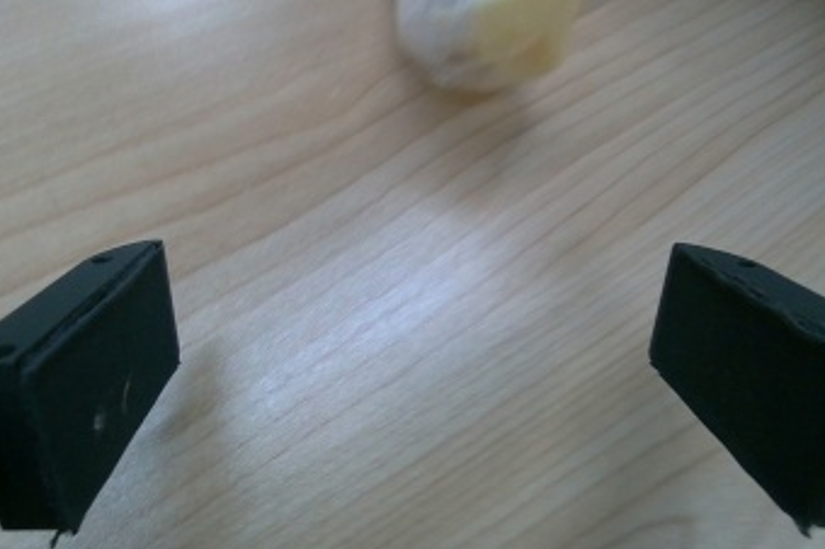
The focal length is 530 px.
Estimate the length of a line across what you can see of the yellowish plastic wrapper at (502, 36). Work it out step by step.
Physical size ≈ 4.1 cm
Endpoints: (401, 36), (569, 36)
Apparent size = 569 - 401 = 168 px
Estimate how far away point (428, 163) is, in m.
0.135
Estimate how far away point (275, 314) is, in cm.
11.5
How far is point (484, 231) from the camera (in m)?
0.128
